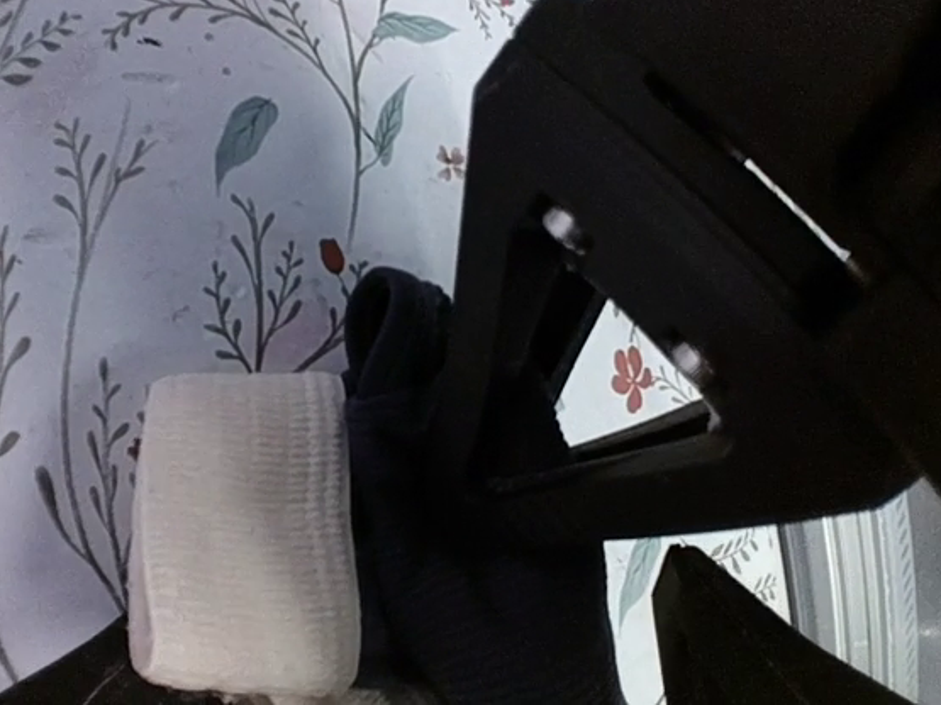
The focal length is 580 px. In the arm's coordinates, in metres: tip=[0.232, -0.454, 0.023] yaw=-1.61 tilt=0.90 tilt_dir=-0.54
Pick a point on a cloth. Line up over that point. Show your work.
Cloth: pixel (497, 621)
Where the gripper would land: (451, 582)
Error right in the image ≈ 0.000 m
Error up in the image ≈ -0.004 m
Image right, in the arm's axes = (cos(yaw), sin(yaw)) = (cos(-1.61), sin(-1.61)) = (-0.039, -0.999)
Image up, in the arm's axes = (-sin(yaw), cos(yaw)) = (0.999, -0.039)
Move = error right × image right + error up × image up = 0.000 × (-0.039, -0.999) + (-0.004) × (0.999, -0.039) = (-0.004, 0.000) m
Target = tip + move = (0.232, -0.454) + (-0.004, 0.000) = (0.228, -0.454) m
Distance to move = √((-0.004)² + 0.000²) = 0.004 m
Lined up before the move (within 0.02 m)? 0.004 < 0.02, so yes
